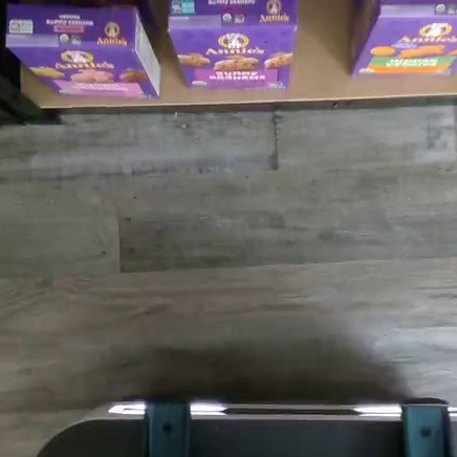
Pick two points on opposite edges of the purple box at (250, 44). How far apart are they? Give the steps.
Real size: about 13.7 cm
Opposite edges: (173, 44), (295, 44)
Size in pixels = 295 - 173 = 122 px
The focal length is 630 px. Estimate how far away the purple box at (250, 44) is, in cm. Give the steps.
Distance = focal length * real size / size in pixels = 630 * 13.7 / 122 = 70.7 cm
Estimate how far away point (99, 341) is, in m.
0.93
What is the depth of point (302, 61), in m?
0.88
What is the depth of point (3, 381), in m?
0.93
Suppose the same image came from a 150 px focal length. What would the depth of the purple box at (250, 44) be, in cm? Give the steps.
Distance = focal length * real size / size in pixels = 150 * 13.7 / 122 = 16.8 cm
